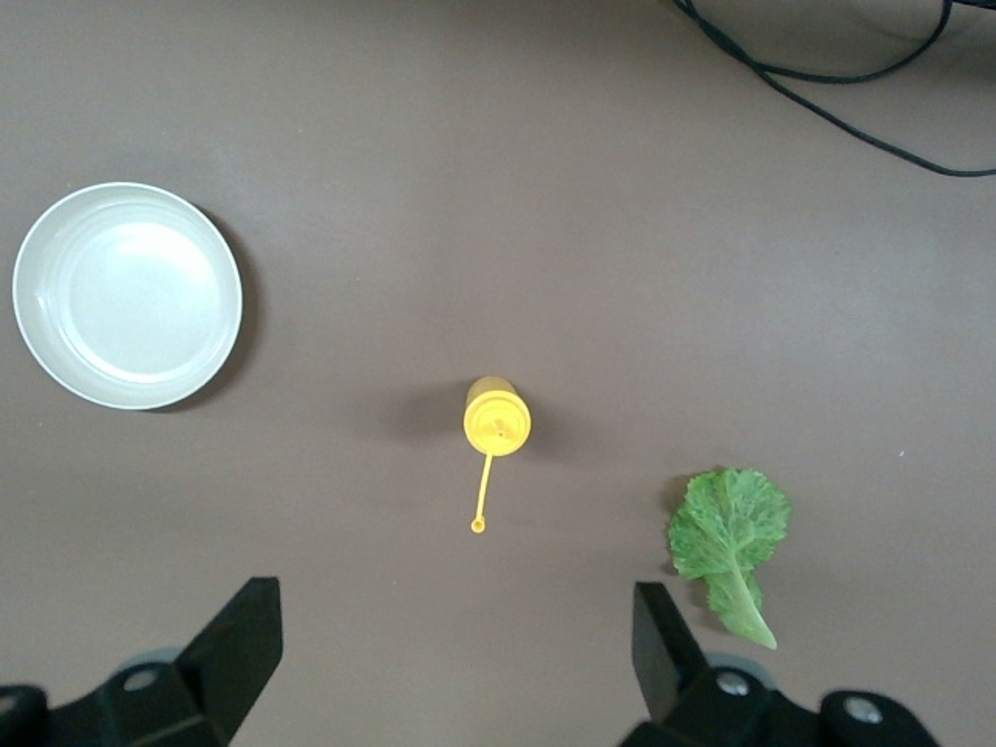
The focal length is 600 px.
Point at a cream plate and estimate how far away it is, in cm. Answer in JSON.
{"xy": [129, 296], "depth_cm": 54.7}
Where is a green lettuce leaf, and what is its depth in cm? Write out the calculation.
Position in the image: (729, 539)
Endpoints: (718, 616), (736, 468)
Apparent size = √((736 − 718)² + (616 − 468)²) = 149 px
Real size ≈ 14.3 cm
Distance from the camera = focal length × real size / apparent size = 600 × 14.3 / 149 = 57.6 cm
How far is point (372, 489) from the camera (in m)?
0.576
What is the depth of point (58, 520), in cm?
56.9
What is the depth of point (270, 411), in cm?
56.6
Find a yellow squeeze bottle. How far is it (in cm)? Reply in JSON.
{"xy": [495, 417], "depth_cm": 42.0}
